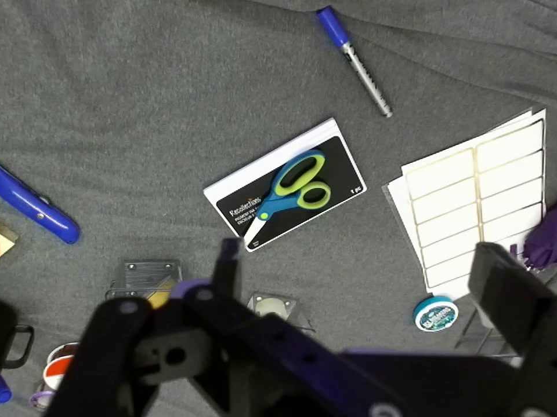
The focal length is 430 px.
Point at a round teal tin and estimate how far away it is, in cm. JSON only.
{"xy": [436, 314], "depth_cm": 78.5}
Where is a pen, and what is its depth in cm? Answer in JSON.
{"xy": [356, 63], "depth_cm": 50.7}
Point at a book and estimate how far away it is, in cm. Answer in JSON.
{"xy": [344, 169], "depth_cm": 58.1}
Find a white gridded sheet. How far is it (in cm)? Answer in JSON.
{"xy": [448, 197], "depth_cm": 65.7}
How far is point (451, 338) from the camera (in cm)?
85.9
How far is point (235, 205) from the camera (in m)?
0.588
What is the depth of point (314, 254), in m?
0.680
